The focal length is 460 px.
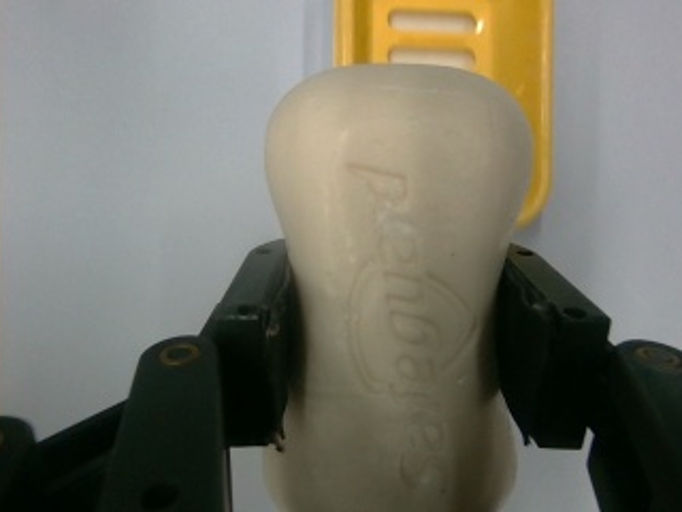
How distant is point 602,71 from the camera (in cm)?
23.7

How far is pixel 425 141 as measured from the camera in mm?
67

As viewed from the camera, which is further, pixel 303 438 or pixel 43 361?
pixel 43 361

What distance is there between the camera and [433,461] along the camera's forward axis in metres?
0.07

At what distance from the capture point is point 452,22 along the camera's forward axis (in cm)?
21.8

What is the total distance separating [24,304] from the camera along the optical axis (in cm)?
22.0

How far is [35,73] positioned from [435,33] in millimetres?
191

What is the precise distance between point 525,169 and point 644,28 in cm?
23.3

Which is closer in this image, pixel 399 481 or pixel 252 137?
pixel 399 481

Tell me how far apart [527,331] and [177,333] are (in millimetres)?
190

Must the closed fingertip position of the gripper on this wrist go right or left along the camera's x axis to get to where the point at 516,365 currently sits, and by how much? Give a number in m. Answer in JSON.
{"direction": "right", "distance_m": 0.020}

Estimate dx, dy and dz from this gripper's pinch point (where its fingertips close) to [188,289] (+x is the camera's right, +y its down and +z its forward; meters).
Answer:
(-0.083, 0.010, 0.113)

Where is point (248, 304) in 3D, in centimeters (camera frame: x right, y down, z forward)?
(-1.4, 0.7, 7.0)

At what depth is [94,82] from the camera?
8.66 inches

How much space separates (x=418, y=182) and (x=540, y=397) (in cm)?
3.7

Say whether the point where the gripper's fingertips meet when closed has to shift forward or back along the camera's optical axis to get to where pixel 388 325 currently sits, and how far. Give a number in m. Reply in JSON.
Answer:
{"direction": "back", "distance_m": 0.043}

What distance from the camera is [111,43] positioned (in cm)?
22.0

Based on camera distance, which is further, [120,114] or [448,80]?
[120,114]

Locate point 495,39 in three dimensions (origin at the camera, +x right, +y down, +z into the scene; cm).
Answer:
(7.3, -10.3, 21.8)

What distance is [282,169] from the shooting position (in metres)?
0.07

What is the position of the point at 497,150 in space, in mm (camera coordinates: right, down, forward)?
(24, -16, 69)

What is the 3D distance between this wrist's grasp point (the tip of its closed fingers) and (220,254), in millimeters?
132

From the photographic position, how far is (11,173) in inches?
8.60

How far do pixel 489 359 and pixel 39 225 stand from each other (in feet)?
0.73

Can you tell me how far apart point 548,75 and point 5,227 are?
0.26 m
